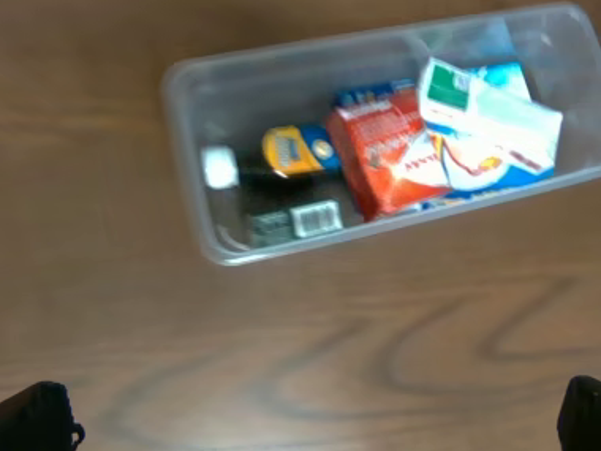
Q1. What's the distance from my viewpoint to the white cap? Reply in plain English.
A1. Roughly 39.2 cm.

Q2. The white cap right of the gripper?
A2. no

